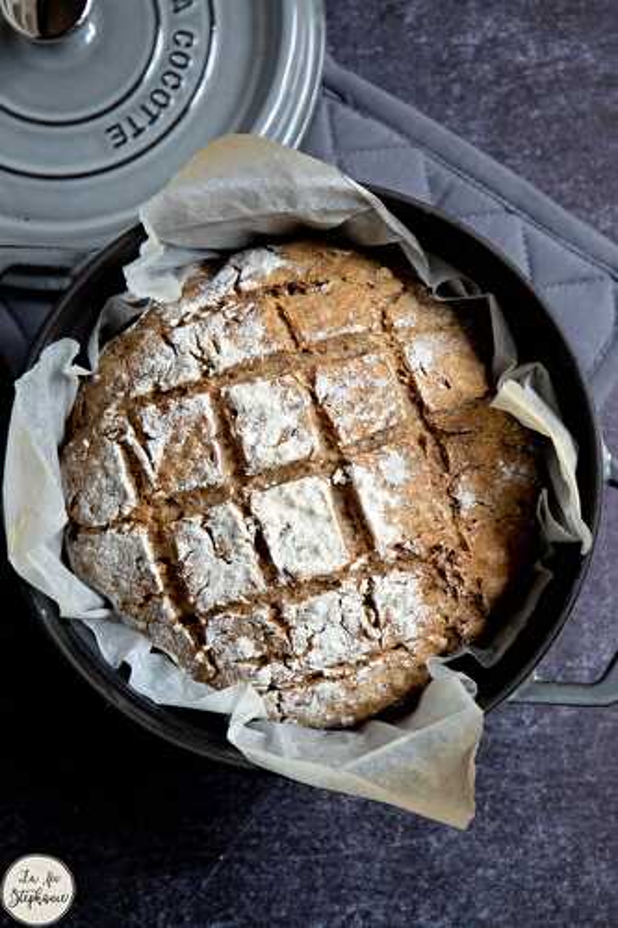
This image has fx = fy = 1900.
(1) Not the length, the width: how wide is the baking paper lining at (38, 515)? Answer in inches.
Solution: 10.9 in
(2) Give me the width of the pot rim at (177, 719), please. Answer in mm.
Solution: 252 mm
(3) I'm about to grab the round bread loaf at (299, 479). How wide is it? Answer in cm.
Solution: 19.3 cm
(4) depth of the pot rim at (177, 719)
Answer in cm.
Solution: 81.3 cm
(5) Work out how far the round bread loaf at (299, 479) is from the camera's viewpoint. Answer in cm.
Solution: 78.9 cm
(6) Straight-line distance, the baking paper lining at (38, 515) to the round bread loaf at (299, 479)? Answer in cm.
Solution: 11.2 cm
